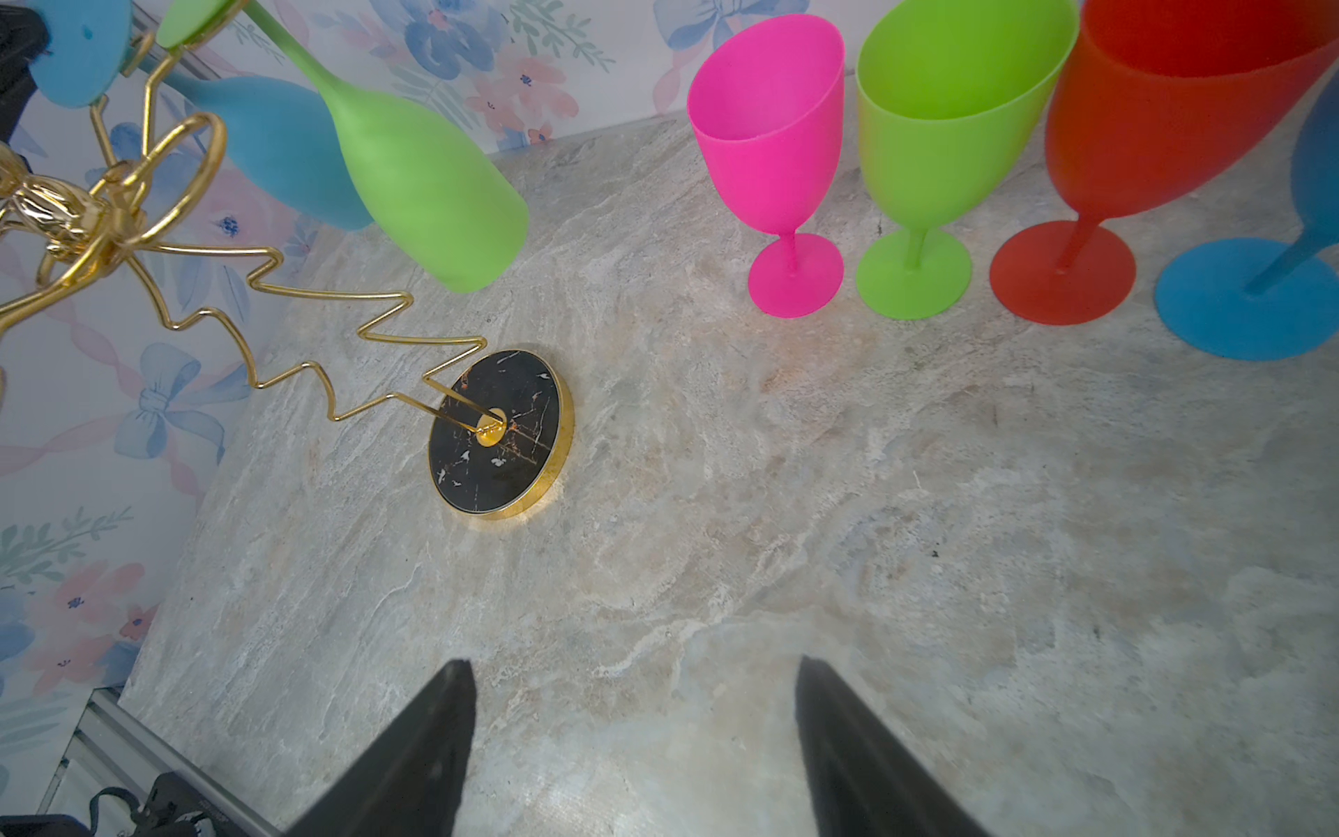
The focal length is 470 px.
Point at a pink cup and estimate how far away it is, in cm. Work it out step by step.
Pixel: (769, 88)
Edge pixels: (707, 165), (836, 166)
Apparent size = sqrt((836 - 707)^2 + (166 - 165)^2) = 129 px
Actual size ≈ 7.3 cm
Distance from the camera = focal length * actual size / apparent size = 470 * 7.3 / 129 = 26.6 cm
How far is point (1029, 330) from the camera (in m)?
0.310
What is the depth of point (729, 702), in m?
0.310
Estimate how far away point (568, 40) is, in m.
0.489
